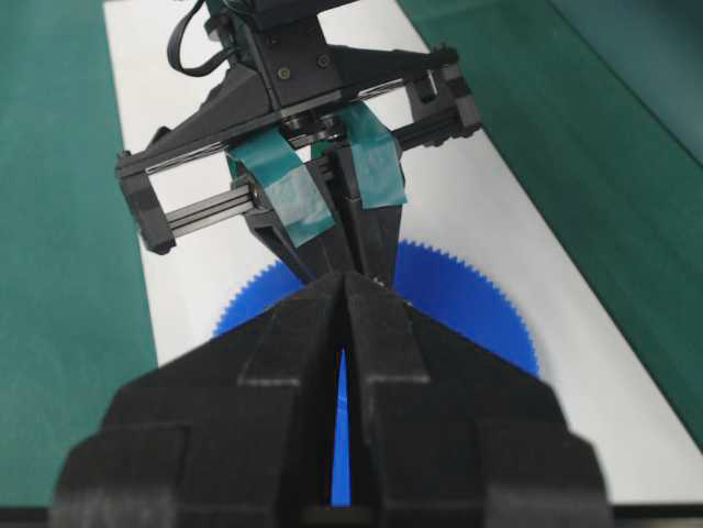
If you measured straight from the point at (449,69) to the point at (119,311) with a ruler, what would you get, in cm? 18.4 centimeters
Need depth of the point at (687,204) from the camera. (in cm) 36.0 centimeters
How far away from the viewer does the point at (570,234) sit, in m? 0.348 meters
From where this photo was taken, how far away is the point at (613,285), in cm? 33.3 centimeters
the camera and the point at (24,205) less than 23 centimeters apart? no
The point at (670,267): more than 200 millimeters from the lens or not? yes
